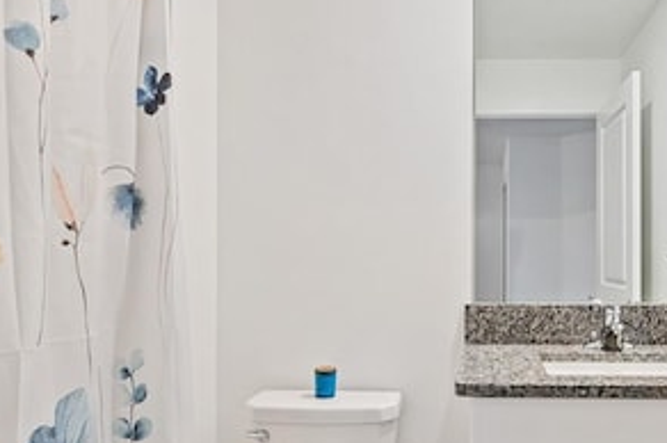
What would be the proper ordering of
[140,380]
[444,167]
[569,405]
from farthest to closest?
1. [444,167]
2. [140,380]
3. [569,405]

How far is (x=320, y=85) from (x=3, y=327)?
3.90 feet

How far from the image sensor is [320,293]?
7.29 ft

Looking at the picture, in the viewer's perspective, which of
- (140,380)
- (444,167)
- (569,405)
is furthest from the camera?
(444,167)

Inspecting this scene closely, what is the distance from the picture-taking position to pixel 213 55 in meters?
2.32

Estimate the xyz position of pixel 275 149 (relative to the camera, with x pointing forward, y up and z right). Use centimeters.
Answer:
(228, 22, -16)

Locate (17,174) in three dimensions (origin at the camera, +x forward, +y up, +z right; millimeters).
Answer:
(1455, 81, -565)

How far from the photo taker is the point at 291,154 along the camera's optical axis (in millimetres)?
2270

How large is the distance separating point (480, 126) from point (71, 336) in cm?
125

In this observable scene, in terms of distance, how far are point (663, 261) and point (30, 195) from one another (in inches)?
64.5

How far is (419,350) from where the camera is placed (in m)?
2.14

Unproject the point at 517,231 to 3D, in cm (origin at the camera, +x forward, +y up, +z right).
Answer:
(211, -3, 57)

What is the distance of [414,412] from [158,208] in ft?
3.09

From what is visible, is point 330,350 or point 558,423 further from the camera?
point 330,350

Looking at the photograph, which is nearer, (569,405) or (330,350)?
(569,405)

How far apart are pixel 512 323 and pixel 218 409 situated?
96 cm

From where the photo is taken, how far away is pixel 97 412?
169 cm

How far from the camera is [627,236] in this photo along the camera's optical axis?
2035 millimetres

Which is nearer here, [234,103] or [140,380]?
[140,380]

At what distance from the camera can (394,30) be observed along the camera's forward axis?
222 cm

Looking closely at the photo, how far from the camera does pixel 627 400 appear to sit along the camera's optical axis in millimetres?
1414

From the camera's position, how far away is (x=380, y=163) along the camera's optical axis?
220 cm

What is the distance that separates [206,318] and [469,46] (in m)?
1.14
